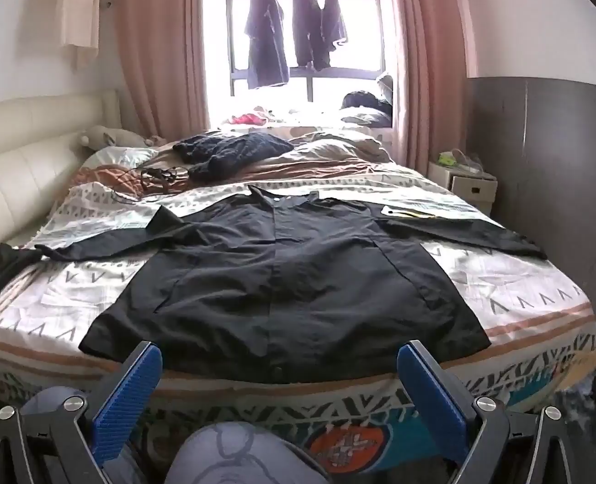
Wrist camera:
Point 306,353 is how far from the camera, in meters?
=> around 0.317 m
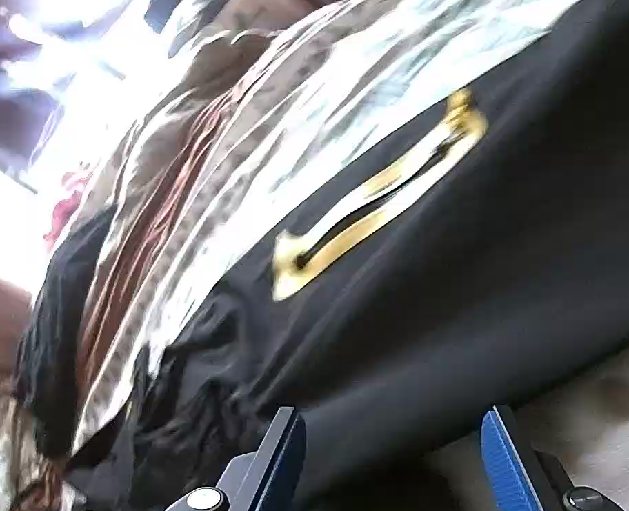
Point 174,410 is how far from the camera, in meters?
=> around 0.339 m
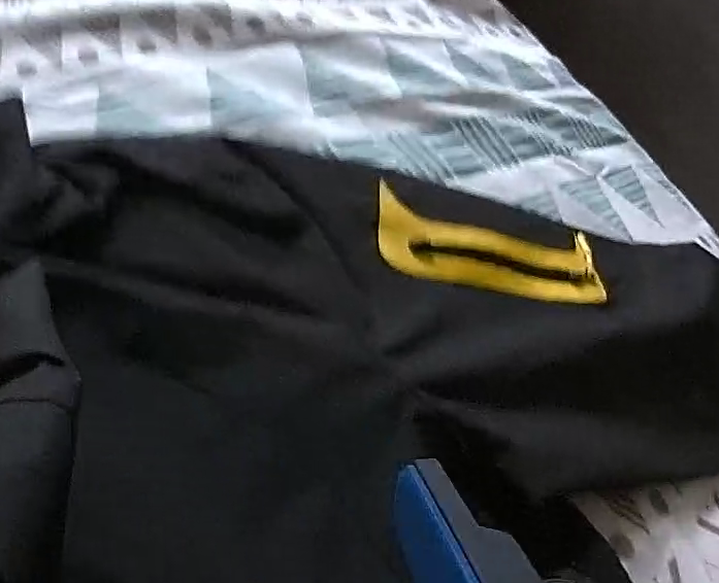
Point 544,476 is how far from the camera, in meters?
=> around 0.286 m
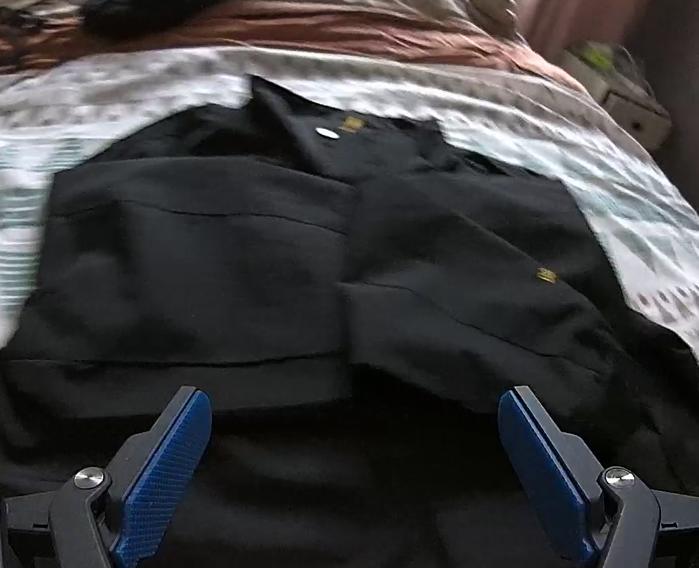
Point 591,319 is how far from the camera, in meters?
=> around 0.272 m
